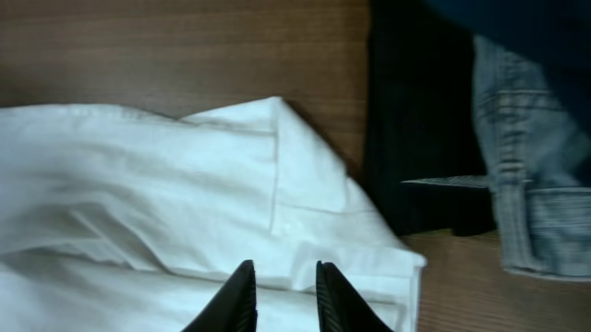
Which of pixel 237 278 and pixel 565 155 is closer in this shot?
pixel 237 278

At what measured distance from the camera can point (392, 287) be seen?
217 millimetres

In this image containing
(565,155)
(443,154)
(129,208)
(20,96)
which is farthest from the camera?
(20,96)

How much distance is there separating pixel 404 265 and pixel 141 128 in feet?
0.81

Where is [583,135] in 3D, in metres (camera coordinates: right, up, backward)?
(0.129, 0.013, -0.132)

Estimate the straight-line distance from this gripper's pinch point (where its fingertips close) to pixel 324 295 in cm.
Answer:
1.7

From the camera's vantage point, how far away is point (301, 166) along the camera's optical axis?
0.23m

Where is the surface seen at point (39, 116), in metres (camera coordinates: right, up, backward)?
(-0.251, 0.048, -0.293)

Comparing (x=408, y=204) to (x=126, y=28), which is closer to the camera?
(x=408, y=204)

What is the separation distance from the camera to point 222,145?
0.817ft

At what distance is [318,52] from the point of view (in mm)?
232

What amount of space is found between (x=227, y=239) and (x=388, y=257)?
12.7 cm

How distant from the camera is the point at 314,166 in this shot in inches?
9.09

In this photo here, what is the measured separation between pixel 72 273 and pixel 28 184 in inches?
3.95

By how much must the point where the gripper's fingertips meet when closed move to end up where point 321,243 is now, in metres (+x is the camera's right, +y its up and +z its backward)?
(0.023, -0.026, -0.135)

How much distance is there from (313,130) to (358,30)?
0.270 feet

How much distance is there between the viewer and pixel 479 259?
205 millimetres

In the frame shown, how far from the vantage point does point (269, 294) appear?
0.24 m

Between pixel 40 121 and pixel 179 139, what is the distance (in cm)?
15.7

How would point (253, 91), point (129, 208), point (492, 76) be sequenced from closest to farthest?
point (492, 76) → point (253, 91) → point (129, 208)

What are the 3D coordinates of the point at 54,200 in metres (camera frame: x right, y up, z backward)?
(-0.231, -0.034, -0.288)

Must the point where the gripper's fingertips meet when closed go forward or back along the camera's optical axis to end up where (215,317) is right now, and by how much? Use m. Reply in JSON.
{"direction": "back", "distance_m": 0.036}

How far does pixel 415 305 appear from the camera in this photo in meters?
0.21

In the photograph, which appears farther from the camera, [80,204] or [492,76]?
[80,204]

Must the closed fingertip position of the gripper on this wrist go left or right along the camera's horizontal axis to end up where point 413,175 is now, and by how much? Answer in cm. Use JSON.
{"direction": "right", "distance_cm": 7.2}

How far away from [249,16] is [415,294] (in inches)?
9.86

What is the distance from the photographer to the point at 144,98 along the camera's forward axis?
26.6 centimetres
